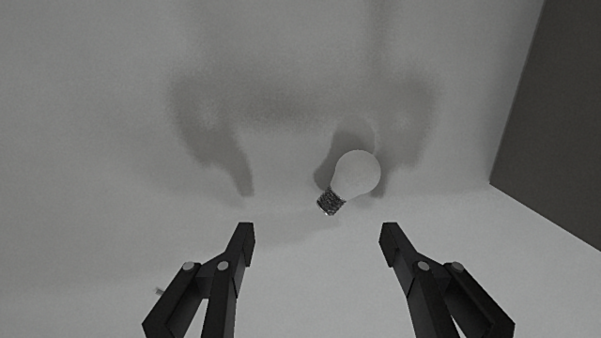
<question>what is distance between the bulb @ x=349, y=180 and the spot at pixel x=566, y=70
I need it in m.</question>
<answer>around 0.103 m</answer>
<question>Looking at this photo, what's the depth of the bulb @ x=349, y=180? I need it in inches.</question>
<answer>around 4.6 in</answer>
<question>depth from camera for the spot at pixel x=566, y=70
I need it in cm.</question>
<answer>around 9.7 cm</answer>
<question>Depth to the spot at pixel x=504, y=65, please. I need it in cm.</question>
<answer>around 11.6 cm</answer>
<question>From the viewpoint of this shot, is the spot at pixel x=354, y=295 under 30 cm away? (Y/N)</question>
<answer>Y</answer>
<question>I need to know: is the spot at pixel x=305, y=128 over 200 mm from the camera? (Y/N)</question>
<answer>N</answer>
